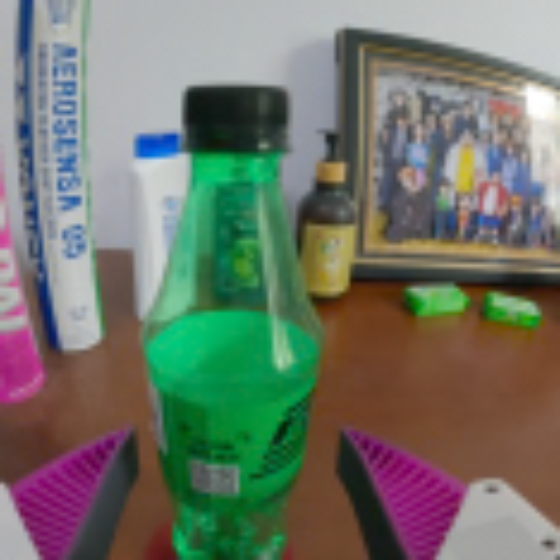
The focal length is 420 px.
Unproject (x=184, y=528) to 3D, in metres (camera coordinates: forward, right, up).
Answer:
(0.174, -0.044, -0.122)

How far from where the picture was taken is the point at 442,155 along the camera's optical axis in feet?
1.826

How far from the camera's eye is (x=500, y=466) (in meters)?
0.286

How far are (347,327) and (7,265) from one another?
361 millimetres

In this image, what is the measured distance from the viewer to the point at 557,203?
587 mm

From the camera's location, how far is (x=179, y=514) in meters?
0.168

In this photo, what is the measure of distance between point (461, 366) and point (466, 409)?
73 mm

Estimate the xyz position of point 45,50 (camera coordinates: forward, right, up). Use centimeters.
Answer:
(26.7, -18.9, 19.1)

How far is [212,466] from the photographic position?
133mm

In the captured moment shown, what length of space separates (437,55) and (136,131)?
1.507ft

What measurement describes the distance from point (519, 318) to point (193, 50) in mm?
588

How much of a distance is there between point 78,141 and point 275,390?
306 mm

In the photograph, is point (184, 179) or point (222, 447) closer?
point (222, 447)

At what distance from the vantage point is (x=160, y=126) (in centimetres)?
57.6

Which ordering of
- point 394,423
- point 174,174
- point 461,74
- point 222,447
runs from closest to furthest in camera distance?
point 222,447
point 394,423
point 174,174
point 461,74

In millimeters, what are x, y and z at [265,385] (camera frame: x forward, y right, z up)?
(125, -4, -32)

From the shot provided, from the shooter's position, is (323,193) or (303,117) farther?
(303,117)

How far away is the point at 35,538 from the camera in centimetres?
7.2

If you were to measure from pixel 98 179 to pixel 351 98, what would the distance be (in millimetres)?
399

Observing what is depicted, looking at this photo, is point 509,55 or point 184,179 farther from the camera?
point 509,55

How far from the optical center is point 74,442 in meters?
0.285

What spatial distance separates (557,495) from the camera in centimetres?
24.7

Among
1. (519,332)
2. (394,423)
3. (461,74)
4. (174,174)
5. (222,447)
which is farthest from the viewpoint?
(461,74)
